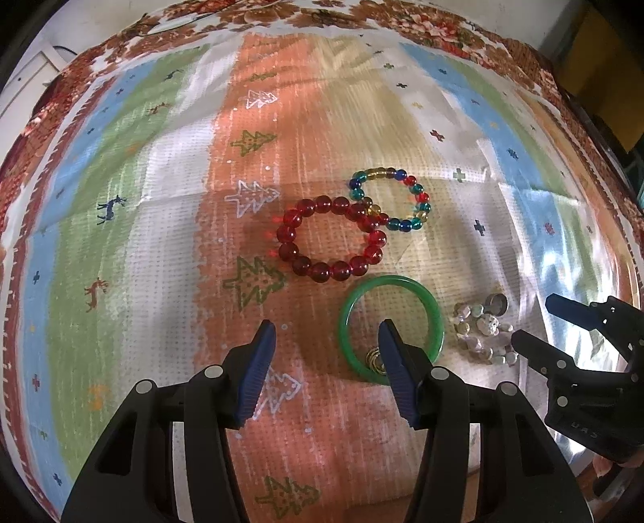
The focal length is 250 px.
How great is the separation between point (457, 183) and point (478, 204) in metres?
0.029

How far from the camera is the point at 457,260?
180 mm

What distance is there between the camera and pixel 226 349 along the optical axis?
0.139 metres

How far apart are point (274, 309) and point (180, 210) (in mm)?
111

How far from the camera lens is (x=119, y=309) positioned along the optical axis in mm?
135

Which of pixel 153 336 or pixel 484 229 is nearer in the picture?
pixel 153 336

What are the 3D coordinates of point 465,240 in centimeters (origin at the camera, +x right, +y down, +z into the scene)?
(11.9, -2.1, 18.6)

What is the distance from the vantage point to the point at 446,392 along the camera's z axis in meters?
0.065

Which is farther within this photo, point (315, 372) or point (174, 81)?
point (174, 81)

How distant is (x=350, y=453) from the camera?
4.93 inches

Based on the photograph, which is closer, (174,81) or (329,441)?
(329,441)

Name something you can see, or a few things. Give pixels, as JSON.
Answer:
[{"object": "silver ring", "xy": [496, 305]}, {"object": "pastel charm bracelet", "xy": [485, 334]}, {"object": "multicolour bead bracelet", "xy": [392, 198]}, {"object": "red bead bracelet", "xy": [330, 239]}, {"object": "green bangle", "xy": [436, 328]}]

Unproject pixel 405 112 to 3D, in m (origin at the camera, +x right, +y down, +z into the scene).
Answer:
(0.093, -0.179, 0.238)

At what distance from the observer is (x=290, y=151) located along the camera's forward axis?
0.200 m

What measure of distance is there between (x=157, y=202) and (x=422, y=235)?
0.222 meters

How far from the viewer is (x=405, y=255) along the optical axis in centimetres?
17.6

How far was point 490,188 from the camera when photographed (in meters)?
0.210

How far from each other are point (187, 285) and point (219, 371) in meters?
0.097
